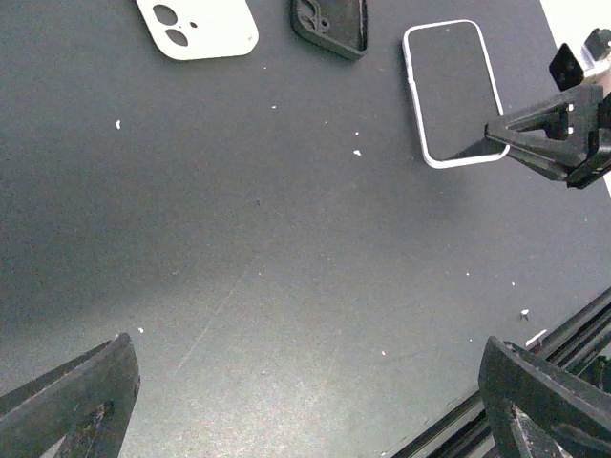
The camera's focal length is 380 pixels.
**Question:** To centre the phone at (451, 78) in view, should the wrist camera pan right or left?
[A] right
[B] left
**Answer:** A

**Question:** Someone directly behind the camera, looking where it looks, wants to face the phone. Should they turn left or right?
[A] right
[B] left
**Answer:** A

